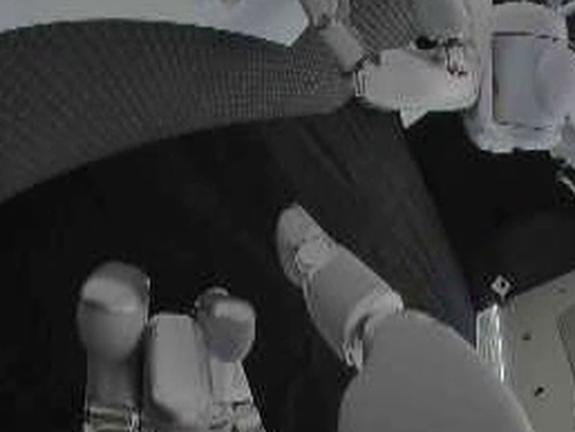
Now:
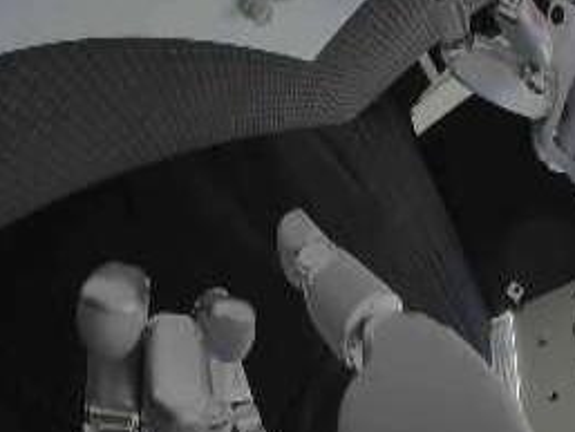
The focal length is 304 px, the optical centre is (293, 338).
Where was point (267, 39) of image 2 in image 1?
[241, 20]
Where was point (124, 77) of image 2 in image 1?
[88, 59]
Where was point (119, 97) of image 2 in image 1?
[85, 80]
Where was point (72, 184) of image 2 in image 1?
[39, 171]
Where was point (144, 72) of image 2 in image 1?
[110, 54]
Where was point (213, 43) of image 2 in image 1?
[183, 24]
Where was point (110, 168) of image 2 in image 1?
[79, 155]
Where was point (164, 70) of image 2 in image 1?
[131, 52]
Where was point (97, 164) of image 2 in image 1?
[64, 150]
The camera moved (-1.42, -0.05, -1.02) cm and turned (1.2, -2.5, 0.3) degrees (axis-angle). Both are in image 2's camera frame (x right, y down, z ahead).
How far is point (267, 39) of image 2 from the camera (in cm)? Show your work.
Same point in image 1: (241, 20)
Lens distortion: too large to triangulate
Depth by eye ≈ 22.9 cm
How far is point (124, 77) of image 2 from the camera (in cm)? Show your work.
Same point in image 1: (88, 59)
Lens distortion: too large to triangulate
Depth by eye ≈ 16.0 cm
